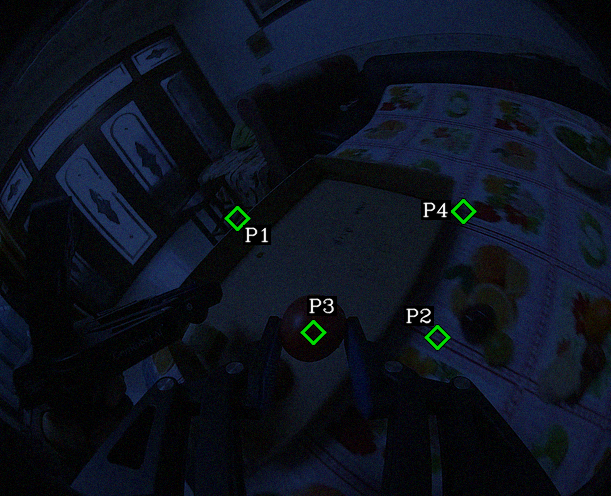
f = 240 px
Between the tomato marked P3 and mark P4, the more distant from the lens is mark P4.
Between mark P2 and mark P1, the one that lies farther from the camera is mark P1.
